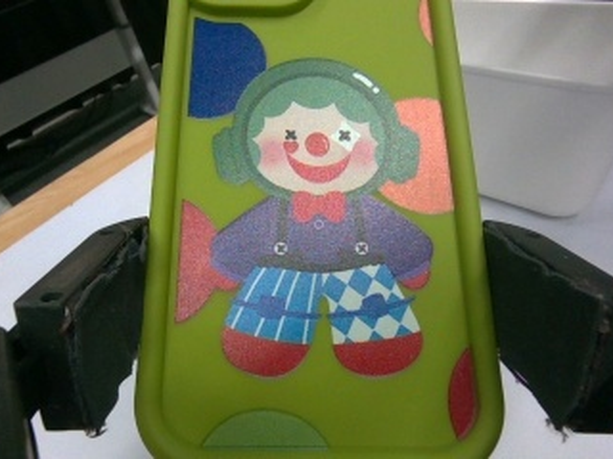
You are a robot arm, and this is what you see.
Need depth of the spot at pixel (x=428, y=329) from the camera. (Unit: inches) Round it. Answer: Around 3 inches.
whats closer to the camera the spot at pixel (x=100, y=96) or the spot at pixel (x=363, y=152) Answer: The spot at pixel (x=363, y=152).
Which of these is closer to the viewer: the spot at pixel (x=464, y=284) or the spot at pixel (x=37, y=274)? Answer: The spot at pixel (x=464, y=284).
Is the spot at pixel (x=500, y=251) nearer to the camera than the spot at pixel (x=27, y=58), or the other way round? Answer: The spot at pixel (x=500, y=251).
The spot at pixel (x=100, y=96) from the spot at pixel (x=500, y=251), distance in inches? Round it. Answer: Around 93 inches.
